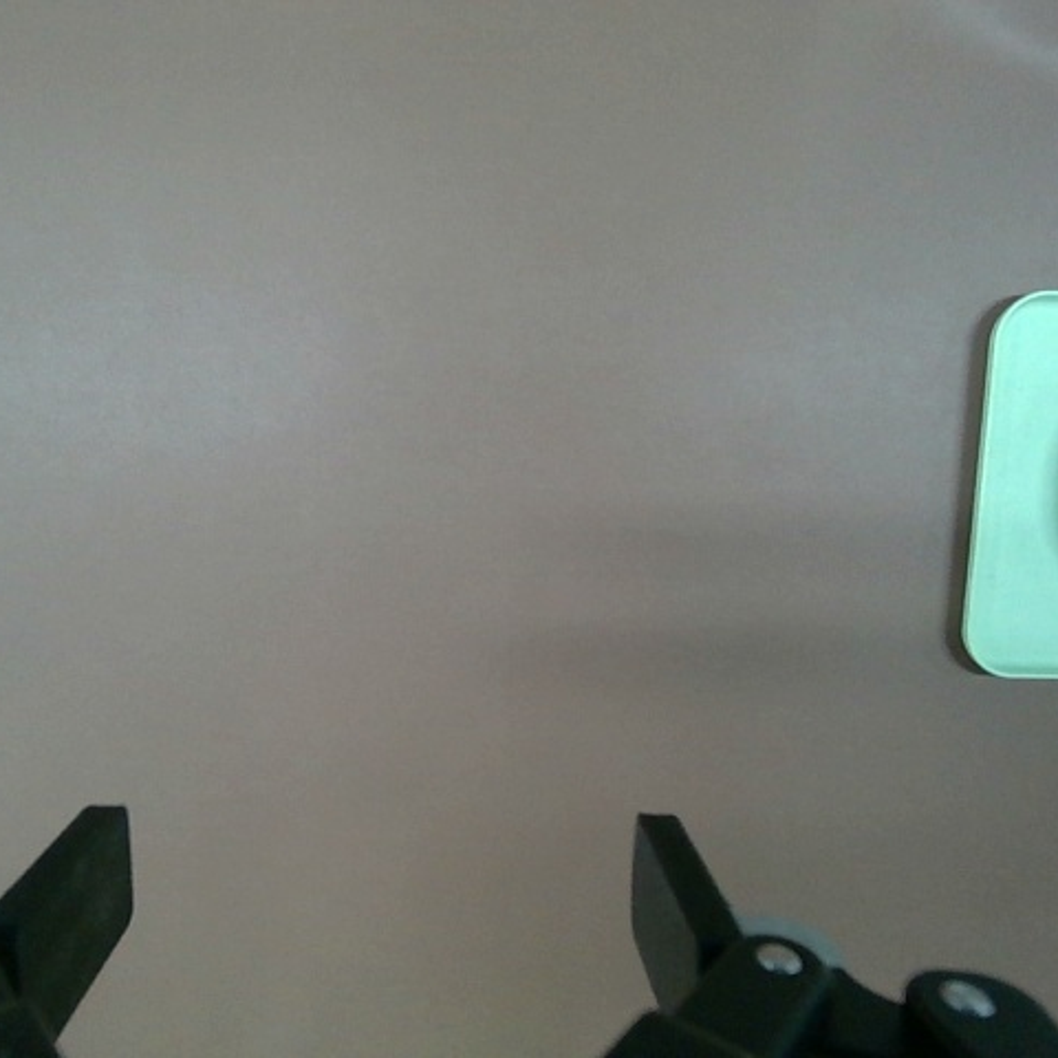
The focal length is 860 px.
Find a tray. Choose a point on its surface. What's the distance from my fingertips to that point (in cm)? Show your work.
Where the fingertips would meet: at (383, 861), depth: about 16.4 cm
Tray: at (1050, 600), depth: about 59.7 cm
Ahead = object depth - fingertip depth = 59.7 - 16.4 = 43.3 cm
Right of the fingertips: about 44.3 cm
Down from the fingertips: about -1.8 cm
Straight-line distance = sqrt(ahead^2 + right^2 + down^2) = sqrt(43.3^2 + 44.3^2 + (-1.8)^2) = 62.0 cm
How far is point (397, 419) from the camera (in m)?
0.59
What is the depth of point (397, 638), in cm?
60.2
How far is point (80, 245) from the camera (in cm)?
57.4
